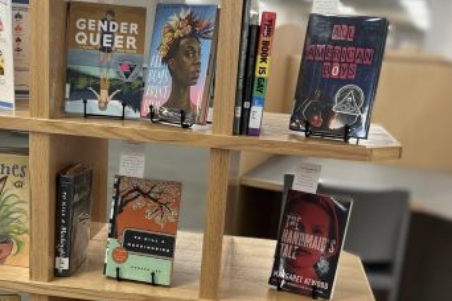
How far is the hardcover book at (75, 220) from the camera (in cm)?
158.0
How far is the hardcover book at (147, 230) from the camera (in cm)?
157.1
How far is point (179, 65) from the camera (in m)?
1.46
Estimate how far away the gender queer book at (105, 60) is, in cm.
150.5
